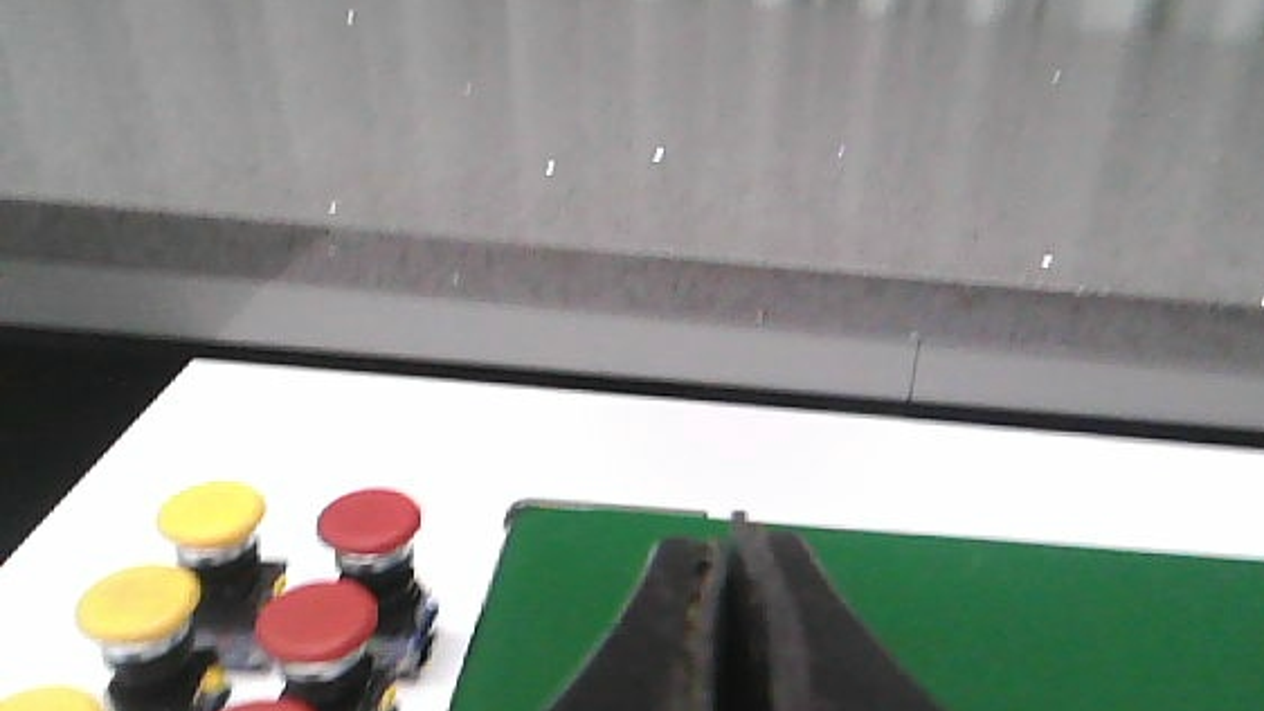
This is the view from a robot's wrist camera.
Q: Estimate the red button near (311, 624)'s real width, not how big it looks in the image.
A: Best guess: 3.9 centimetres.
